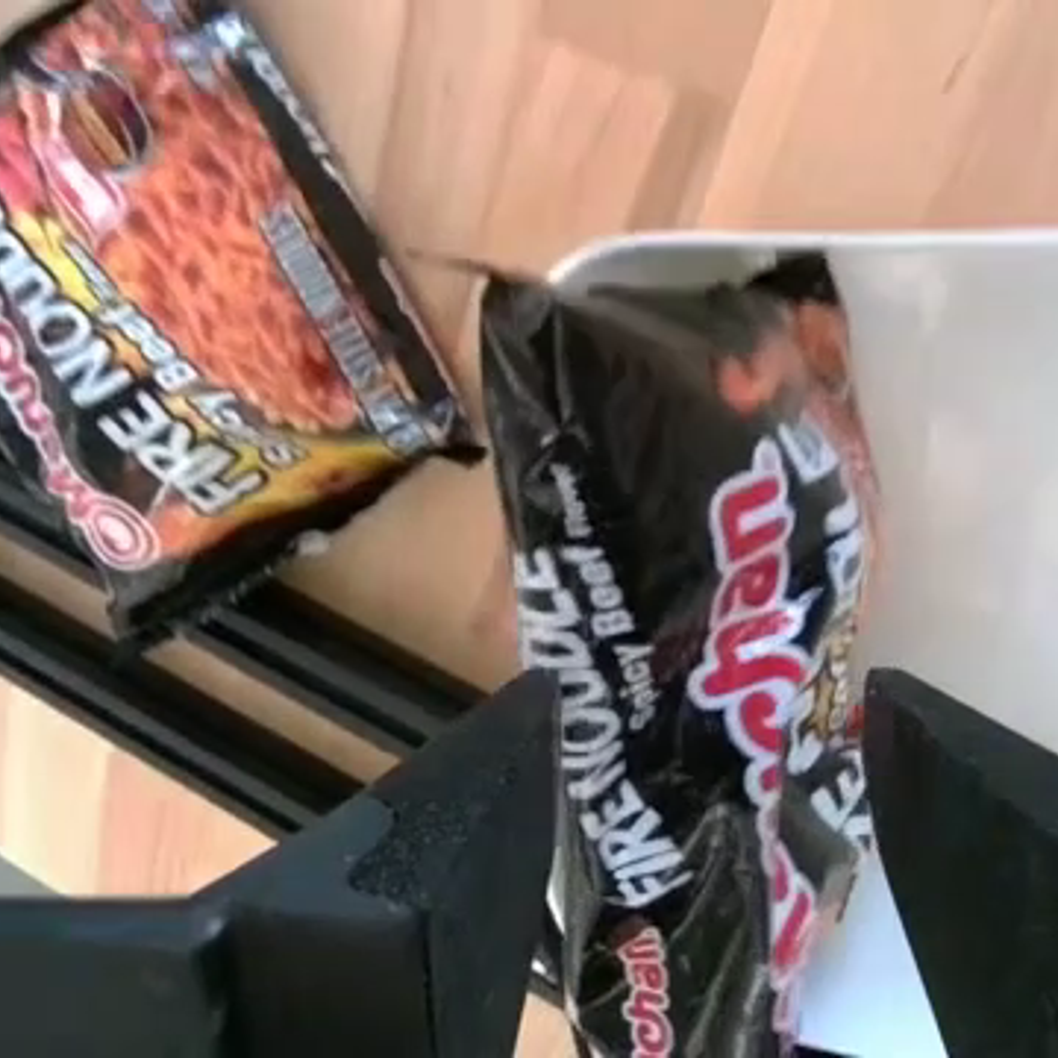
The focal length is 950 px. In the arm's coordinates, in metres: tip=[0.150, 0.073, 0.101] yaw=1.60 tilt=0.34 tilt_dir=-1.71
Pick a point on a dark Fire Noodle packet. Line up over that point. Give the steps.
Dark Fire Noodle packet: pixel (683, 648)
Where the gripper would land: (734, 660)
Error right in the picture: about -0.006 m
Error up in the picture: about 0.002 m
Picture right, in the arm's axes = (cos(yaw), sin(yaw)) = (cos(1.60), sin(1.60)) = (-0.029, 1.000)
Picture up, in the arm's axes = (-sin(yaw), cos(yaw)) = (-1.000, -0.029)
Move = error right * picture right + error up * picture up = -0.006 * (-0.029, 1.000) + 0.002 * (-1.000, -0.029) = (-0.002, -0.006) m
Goal = tip + move = (0.150, 0.073) + (-0.002, -0.006) = (0.148, 0.067) m
Distance to move = sqrt((-0.002)^2 + (-0.006)^2) = 0.006 m
Already lined up (within 0.02 m)? 0.006 < 0.02, so yes
